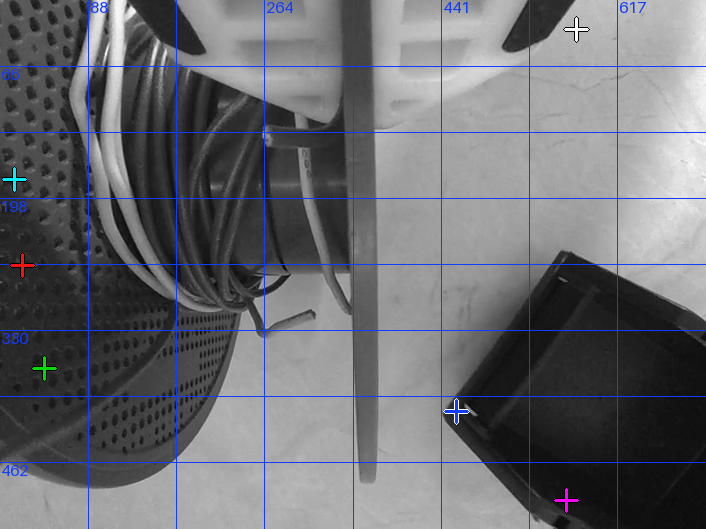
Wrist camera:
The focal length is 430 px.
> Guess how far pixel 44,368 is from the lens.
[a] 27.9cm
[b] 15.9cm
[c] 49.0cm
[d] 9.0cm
[d] 9.0cm
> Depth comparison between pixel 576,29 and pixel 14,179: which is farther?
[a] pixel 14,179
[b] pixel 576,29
[b] pixel 576,29
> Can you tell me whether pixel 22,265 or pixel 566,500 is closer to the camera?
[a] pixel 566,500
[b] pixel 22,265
[b] pixel 22,265
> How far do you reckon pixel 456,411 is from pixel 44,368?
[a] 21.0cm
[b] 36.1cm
[a] 21.0cm
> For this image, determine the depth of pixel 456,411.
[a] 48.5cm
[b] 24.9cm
[b] 24.9cm
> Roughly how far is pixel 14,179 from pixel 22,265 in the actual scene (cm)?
1.7cm
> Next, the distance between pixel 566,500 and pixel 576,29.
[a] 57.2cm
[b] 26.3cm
[b] 26.3cm
